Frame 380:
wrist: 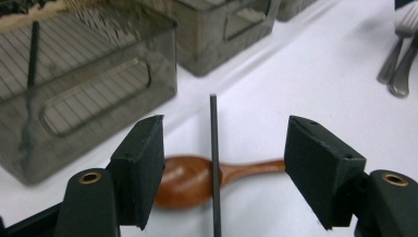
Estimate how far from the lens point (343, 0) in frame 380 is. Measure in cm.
41.6 centimetres

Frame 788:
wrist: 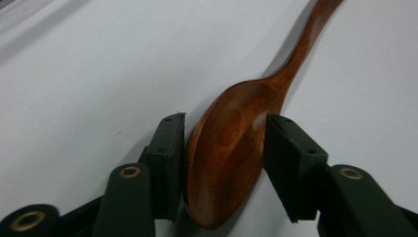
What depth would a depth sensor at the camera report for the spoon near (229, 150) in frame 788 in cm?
9.5 centimetres

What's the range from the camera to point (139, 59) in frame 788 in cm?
13.1 centimetres

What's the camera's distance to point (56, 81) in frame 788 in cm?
12.1 centimetres

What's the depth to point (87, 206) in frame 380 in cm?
5.6 centimetres

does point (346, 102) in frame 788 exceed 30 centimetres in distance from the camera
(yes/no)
no

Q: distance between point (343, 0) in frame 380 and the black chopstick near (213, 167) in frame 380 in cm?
41.2 centimetres

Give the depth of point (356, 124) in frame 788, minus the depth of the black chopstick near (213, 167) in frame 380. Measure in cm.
-4.9 centimetres

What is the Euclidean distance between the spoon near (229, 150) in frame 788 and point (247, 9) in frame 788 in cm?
10.3 centimetres

